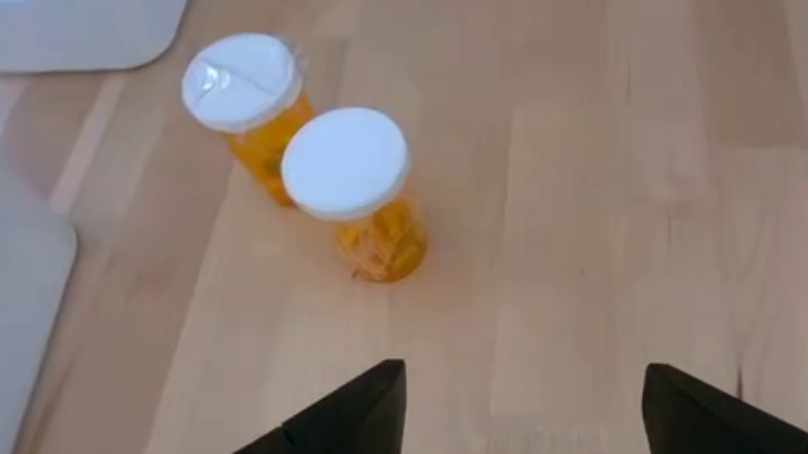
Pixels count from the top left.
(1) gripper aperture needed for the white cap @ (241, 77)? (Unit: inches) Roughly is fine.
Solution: I'd say 2 inches.
